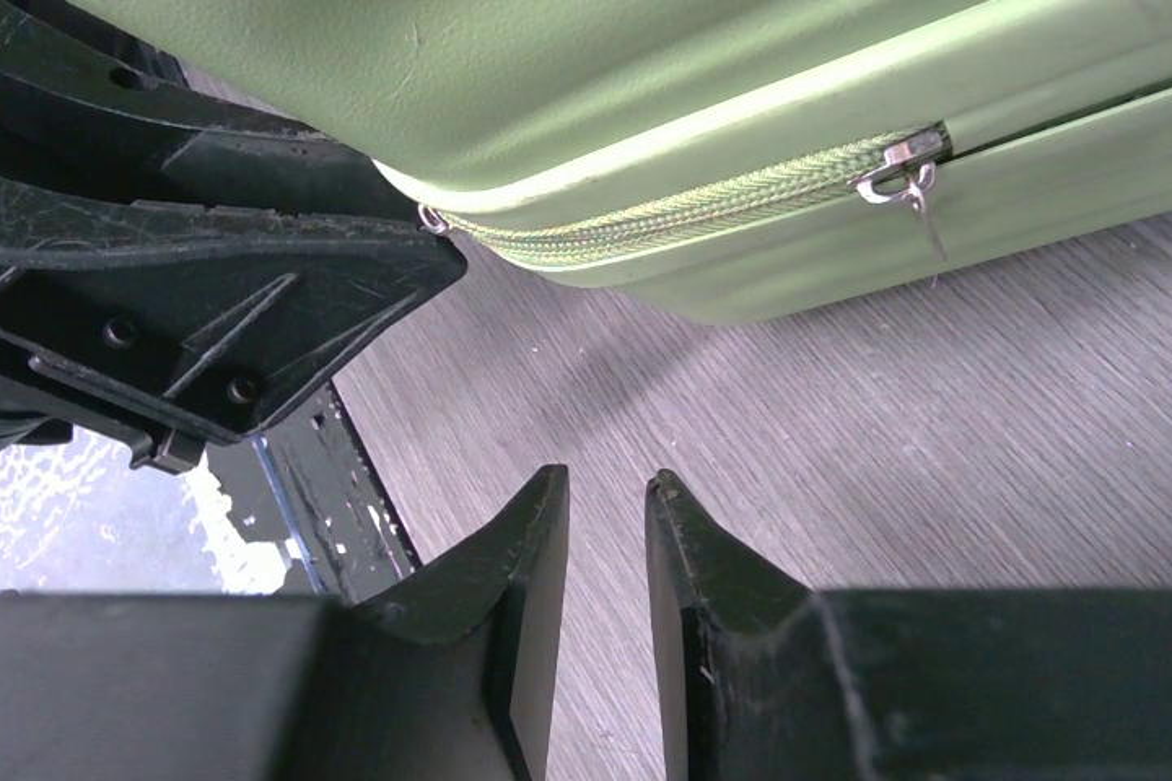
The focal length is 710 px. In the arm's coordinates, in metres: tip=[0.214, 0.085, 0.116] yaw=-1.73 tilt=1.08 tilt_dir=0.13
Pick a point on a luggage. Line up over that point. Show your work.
Luggage: at (738, 158)
Spot straight below the gripper: (757, 488)
Offset right in the image ≈ 0.042 m, after correcting for the viewing angle (in raw pixels, the point is left of the landing spot)
Offset up in the image ≈ 0.048 m
Image right, in the arm's axes = (cos(yaw), sin(yaw)) = (cos(-1.73), sin(-1.73)) = (-0.159, -0.987)
Image up, in the arm's axes = (-sin(yaw), cos(yaw)) = (0.987, -0.159)
Move = offset right * image right + offset up * image up = 0.042 * (-0.159, -0.987) + 0.048 * (0.987, -0.159) = (0.041, -0.049) m
Target = tip + move = (0.214, 0.085) + (0.041, -0.049) = (0.255, 0.036) m
Distance to move = sqrt(0.041^2 + (-0.049)^2) = 0.064 m
Lined up to begin with (within 0.02 m)? 0.064 >= 0.02, so no
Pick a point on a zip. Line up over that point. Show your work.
Zip: at (842, 171)
Spot straight below the gripper: (757, 488)
Offset right in the image ≈ 0.056 m
Offset up in the image ≈ 0.046 m
Image right, in the arm's axes = (cos(yaw), sin(yaw)) = (cos(-1.73), sin(-1.73)) = (-0.159, -0.987)
Image up, in the arm's axes = (-sin(yaw), cos(yaw)) = (0.987, -0.159)
Move = offset right * image right + offset up * image up = 0.056 * (-0.159, -0.987) + 0.046 * (0.987, -0.159) = (0.036, -0.063) m
Target = tip + move = (0.214, 0.085) + (0.036, -0.063) = (0.250, 0.022) m
Distance to move = sqrt(0.036^2 + (-0.063)^2) = 0.073 m
Lined up to begin with (within 0.02 m)? 0.073 >= 0.02, so no
